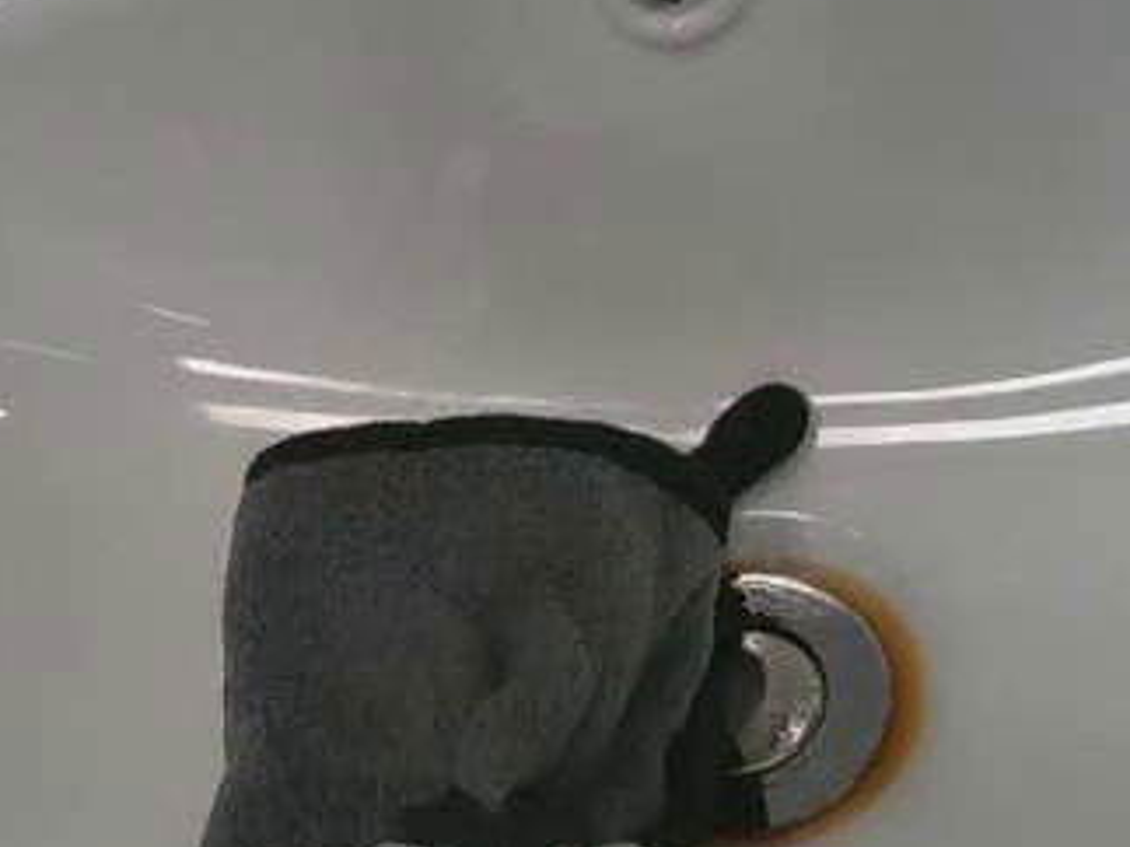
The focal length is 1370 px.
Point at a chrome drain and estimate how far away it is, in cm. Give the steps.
Pixel: (820, 712)
Opposite edges: (745, 700), (888, 697)
Apparent size = √((888 - 745)² + (700 - 697)²) = 143 px
Real size ≈ 2.6 cm
Depth = focal length × real size / apparent size = 1370 × 2.6 / 143 = 24.9 cm
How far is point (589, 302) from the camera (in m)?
0.287
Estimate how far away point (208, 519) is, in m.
0.318
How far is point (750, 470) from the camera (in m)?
0.283
